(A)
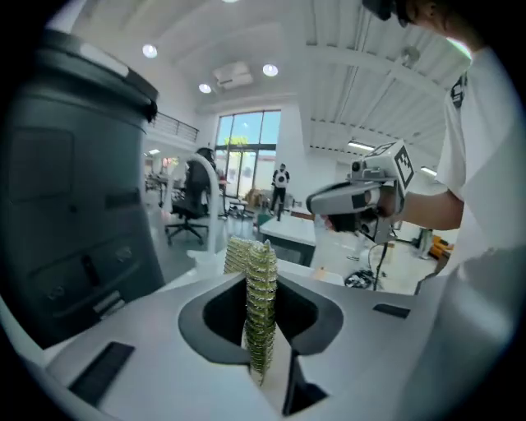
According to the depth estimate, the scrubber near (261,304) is 0.08 meters from the camera.
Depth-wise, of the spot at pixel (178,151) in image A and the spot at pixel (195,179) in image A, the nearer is the spot at pixel (195,179) in image A.
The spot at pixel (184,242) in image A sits 1.40 meters from the camera.
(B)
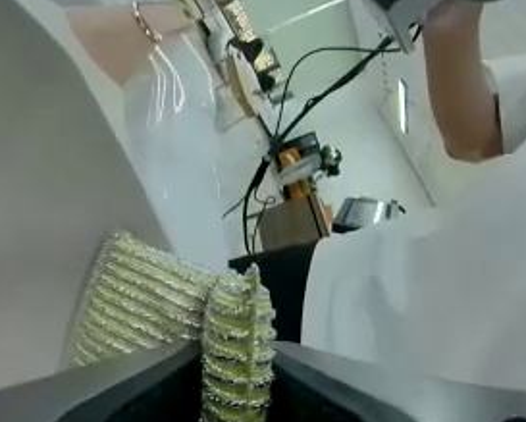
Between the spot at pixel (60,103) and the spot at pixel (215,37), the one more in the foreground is the spot at pixel (60,103).
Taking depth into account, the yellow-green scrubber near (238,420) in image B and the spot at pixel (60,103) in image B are 0.14 meters apart.
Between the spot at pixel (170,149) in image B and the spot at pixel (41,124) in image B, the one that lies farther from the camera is the spot at pixel (170,149) in image B.
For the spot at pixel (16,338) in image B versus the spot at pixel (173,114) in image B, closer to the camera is the spot at pixel (16,338) in image B.
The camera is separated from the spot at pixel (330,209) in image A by 0.15 meters.
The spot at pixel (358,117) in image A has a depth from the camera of 1.72 meters.
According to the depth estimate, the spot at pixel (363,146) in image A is 2.38 meters from the camera.
